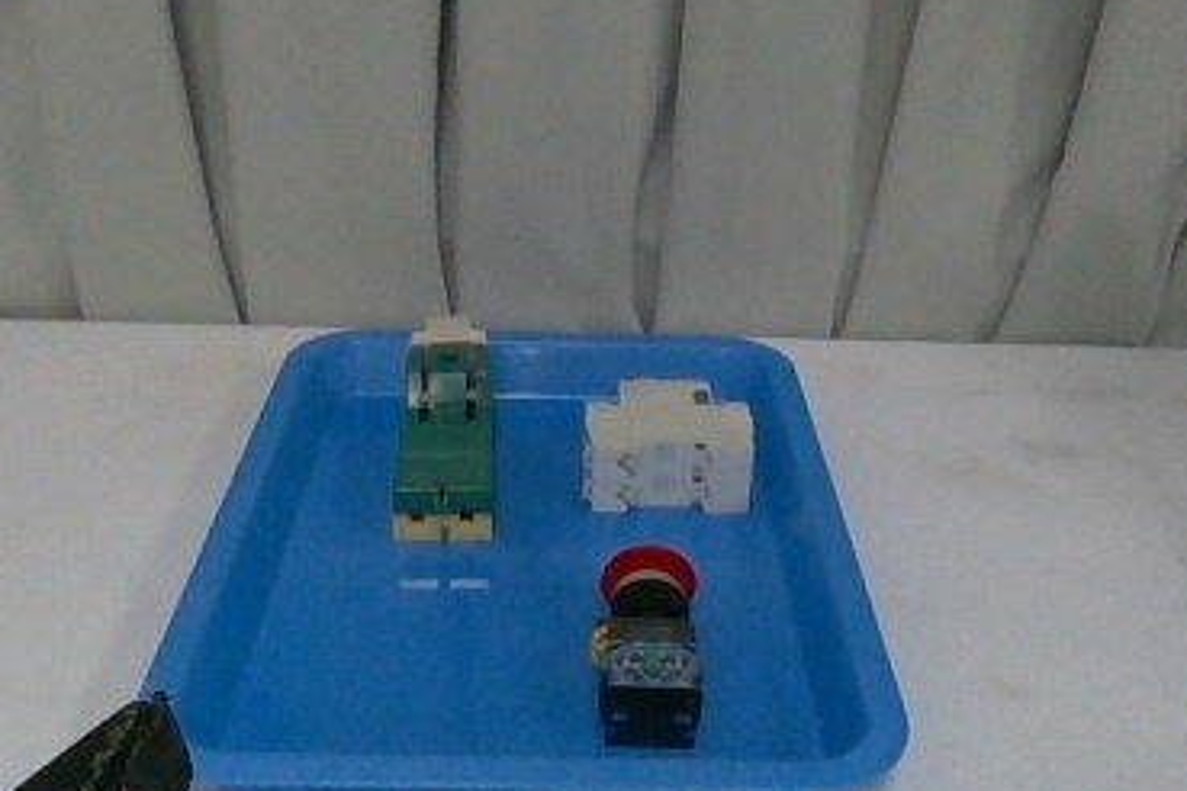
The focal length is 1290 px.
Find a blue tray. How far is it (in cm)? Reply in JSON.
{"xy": [342, 657], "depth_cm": 50.2}
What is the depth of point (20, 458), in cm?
62.3
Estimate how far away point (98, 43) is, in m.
0.65
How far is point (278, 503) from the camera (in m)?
0.56
